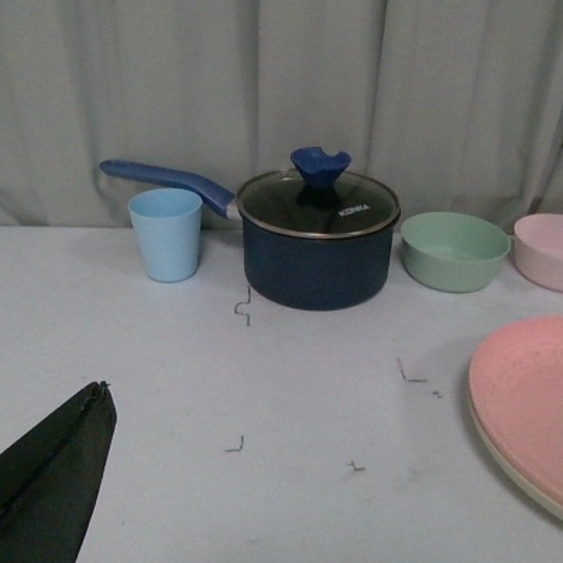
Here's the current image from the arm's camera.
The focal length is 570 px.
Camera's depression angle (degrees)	32 deg
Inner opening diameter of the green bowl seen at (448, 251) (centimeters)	10.9 centimeters
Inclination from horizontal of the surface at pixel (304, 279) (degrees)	82 deg
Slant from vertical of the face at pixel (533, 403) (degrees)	88 deg
